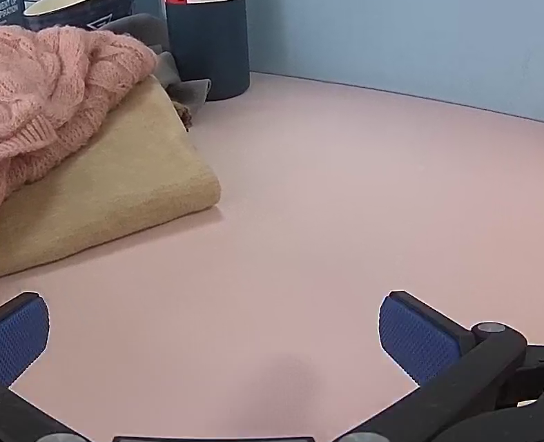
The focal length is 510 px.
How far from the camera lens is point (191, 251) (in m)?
0.238

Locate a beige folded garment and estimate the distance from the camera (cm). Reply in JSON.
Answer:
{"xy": [117, 188], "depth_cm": 24.6}

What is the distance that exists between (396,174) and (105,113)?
0.174 metres

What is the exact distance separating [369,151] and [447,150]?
5.3 cm

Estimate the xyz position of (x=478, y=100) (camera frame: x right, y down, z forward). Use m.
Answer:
(0.168, -0.093, 0.385)

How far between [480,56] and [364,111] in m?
0.104

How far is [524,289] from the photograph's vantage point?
0.685 feet

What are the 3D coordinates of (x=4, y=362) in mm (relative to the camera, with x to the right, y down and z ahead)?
(-58, 32, 100)

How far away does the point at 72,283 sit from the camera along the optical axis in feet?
0.706

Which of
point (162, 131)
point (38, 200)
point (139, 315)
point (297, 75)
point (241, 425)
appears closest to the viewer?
point (241, 425)

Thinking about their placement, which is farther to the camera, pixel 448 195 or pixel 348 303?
pixel 448 195

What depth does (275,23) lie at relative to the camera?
1.414 feet

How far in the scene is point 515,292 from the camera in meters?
0.208

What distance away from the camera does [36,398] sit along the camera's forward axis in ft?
0.530

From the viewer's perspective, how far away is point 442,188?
0.284 metres

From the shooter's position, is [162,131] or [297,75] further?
[297,75]

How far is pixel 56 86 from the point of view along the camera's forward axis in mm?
255

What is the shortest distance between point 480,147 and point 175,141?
20.3cm
